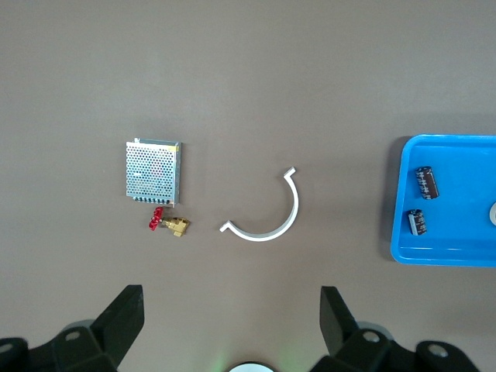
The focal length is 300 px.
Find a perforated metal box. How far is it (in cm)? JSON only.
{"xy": [152, 160], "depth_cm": 59.0}
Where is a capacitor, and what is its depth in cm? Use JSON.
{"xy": [424, 173], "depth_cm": 57.9}
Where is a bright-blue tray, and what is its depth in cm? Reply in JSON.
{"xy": [459, 238], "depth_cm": 62.8}
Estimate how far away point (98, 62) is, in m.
0.591
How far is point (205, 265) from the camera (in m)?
0.669
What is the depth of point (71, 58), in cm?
59.1
